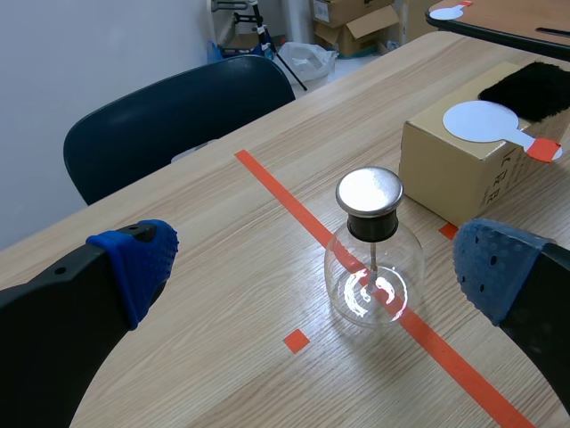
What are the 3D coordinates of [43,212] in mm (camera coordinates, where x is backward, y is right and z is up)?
(-1215, -858, 29)

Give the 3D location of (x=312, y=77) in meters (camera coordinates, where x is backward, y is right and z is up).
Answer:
(-2.089, 0.145, 0.861)

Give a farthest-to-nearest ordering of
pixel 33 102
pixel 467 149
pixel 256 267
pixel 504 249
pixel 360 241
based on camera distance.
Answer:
pixel 33 102 > pixel 256 267 > pixel 467 149 > pixel 360 241 > pixel 504 249

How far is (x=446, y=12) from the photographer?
785 millimetres

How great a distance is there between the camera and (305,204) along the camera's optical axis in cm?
47.4

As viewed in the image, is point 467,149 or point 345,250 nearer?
point 345,250

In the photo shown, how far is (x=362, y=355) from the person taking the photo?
0.332m

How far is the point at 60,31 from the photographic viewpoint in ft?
3.574

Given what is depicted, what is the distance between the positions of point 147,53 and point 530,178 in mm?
1486

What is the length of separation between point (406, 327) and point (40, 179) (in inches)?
50.80

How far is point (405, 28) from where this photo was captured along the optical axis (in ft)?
6.615

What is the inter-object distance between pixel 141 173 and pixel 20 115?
74.2 cm

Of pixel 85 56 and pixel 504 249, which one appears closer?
pixel 504 249

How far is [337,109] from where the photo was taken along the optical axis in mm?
612

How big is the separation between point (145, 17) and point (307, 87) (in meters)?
0.976

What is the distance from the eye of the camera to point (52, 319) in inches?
2.74

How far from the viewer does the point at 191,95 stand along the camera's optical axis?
643 millimetres

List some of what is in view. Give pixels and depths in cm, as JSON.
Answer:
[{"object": "flask", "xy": [371, 267], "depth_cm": 29.4}]
